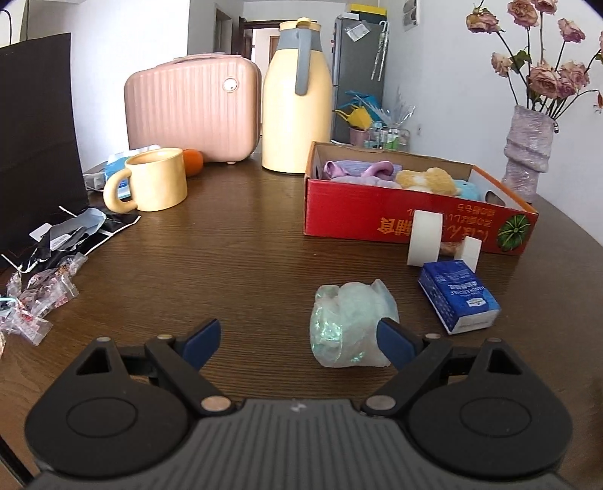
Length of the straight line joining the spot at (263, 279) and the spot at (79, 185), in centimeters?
About 39.5 centimeters.

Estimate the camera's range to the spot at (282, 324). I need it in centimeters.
Roughly 22.2 centimeters.

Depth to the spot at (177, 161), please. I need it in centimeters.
38.2 centimeters, roughly.

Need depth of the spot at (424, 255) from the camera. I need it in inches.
It's roughly 10.3 inches from the lens.

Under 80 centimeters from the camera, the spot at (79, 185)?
Yes.

